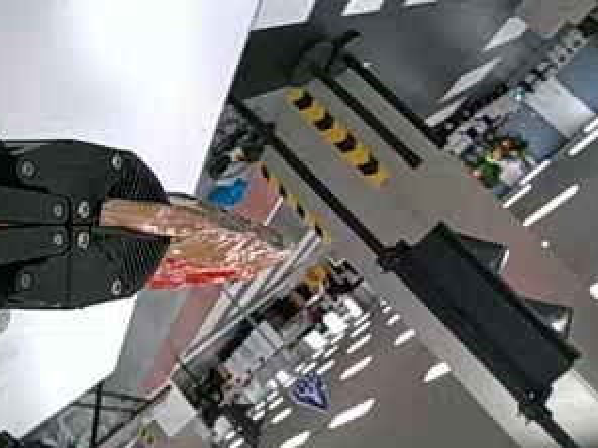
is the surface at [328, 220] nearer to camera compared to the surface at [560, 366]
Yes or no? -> No
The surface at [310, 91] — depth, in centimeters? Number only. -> 270
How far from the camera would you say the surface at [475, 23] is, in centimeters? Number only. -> 462
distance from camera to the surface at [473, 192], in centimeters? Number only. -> 290
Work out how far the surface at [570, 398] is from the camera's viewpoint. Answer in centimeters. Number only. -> 231
